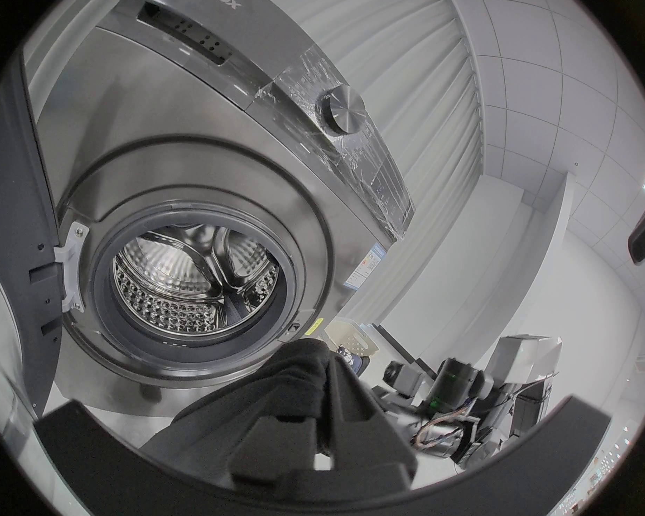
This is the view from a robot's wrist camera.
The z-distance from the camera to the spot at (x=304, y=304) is 35.2 cm.
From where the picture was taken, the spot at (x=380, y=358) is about 166.6 cm away.
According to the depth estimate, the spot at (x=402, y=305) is 228.4 cm from the camera.
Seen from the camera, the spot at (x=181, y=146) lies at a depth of 12.8 cm.
